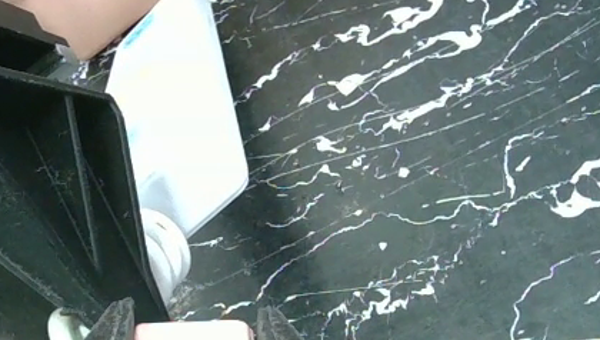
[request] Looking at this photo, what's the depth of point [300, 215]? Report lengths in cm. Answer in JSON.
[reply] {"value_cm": 39.2}
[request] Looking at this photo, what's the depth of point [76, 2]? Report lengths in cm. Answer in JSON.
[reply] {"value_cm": 47.3}
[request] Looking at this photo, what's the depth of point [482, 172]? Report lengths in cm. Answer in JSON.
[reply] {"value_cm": 37.3}
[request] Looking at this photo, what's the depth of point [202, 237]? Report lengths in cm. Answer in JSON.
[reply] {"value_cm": 40.3}
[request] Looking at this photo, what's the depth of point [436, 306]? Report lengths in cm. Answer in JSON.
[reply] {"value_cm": 34.0}
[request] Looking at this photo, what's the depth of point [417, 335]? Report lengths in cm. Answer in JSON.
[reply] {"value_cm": 33.4}
